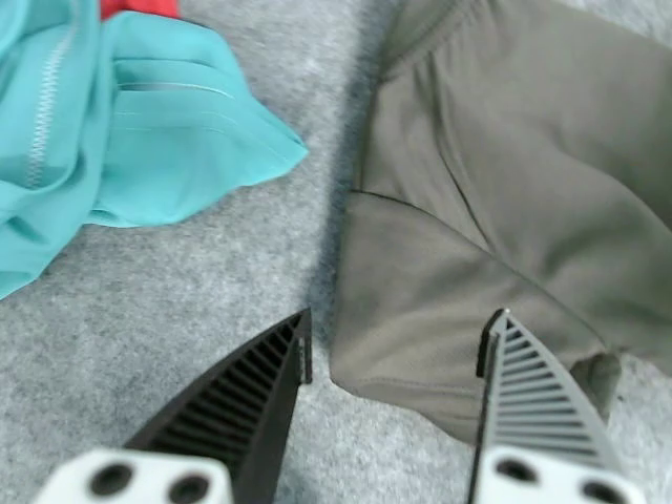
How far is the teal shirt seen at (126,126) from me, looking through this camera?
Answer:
Approx. 7.6 in
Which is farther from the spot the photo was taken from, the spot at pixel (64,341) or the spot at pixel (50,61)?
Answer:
The spot at pixel (64,341)
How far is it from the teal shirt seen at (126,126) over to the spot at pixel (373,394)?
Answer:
Approx. 6.0 in
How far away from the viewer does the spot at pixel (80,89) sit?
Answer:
Approx. 7.2 in
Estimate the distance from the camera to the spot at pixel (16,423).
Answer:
Approx. 8.5 in
